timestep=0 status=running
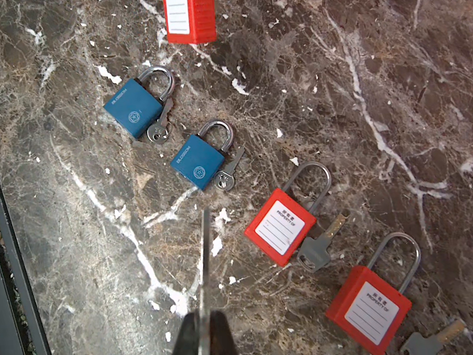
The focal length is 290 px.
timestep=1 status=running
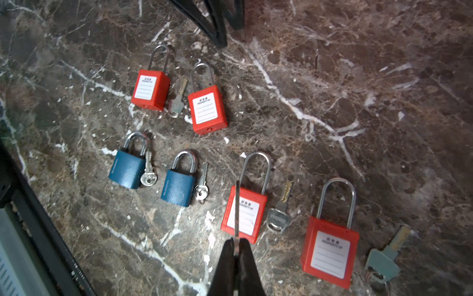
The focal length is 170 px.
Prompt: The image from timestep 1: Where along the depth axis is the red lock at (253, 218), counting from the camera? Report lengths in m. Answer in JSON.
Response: {"value_m": 0.168}

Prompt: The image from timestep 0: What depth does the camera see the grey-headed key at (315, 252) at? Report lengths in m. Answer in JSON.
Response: {"value_m": 0.251}

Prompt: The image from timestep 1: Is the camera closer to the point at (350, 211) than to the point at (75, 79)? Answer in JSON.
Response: {"value": true}

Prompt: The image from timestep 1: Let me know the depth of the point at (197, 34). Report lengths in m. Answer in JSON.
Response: {"value_m": 0.239}

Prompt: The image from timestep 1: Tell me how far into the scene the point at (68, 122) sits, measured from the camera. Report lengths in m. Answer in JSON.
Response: {"value_m": 0.277}

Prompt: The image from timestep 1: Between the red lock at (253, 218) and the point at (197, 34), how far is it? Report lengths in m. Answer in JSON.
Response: {"value_m": 0.241}

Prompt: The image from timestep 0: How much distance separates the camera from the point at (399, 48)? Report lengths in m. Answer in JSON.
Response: {"value_m": 0.296}

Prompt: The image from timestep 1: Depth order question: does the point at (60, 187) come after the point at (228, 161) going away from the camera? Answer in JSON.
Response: {"value": true}

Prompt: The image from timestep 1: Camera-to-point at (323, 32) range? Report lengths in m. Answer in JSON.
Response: {"value_m": 0.197}

